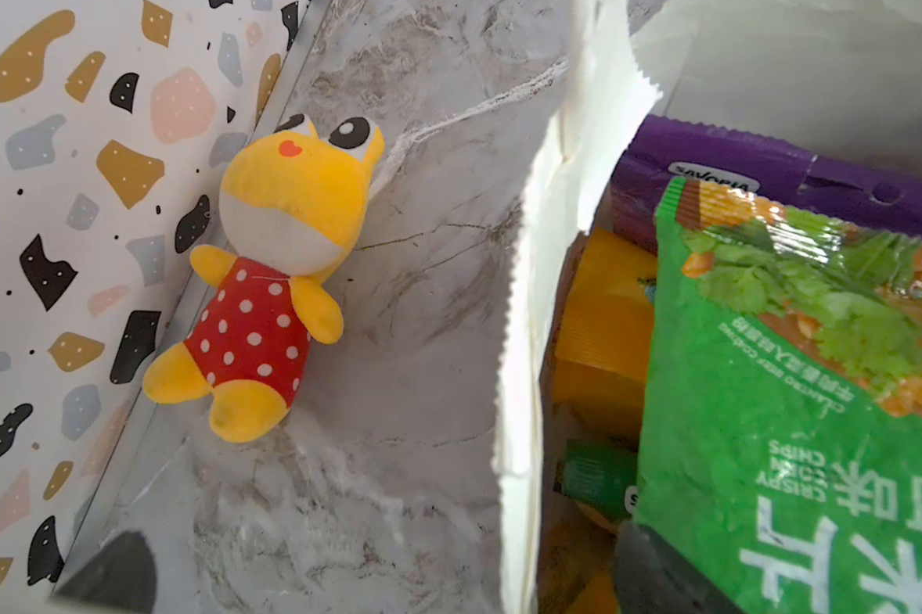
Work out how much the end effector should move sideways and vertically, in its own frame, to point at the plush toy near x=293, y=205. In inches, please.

2.0 in to the left, then 0.9 in down

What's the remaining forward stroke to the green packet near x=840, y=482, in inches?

approximately 0.5 in

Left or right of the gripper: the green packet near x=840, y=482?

right

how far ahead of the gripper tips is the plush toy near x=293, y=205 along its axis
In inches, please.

approximately 9.2 in

